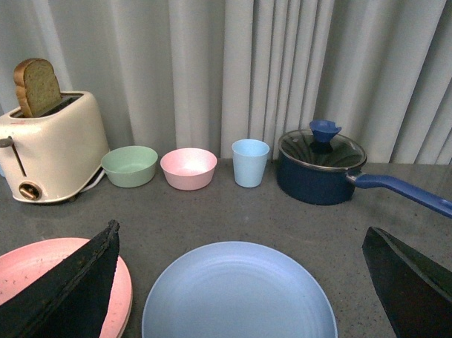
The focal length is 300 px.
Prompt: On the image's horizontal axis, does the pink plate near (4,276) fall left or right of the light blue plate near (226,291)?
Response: Left.

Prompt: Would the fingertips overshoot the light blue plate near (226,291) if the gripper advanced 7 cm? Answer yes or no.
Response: No.

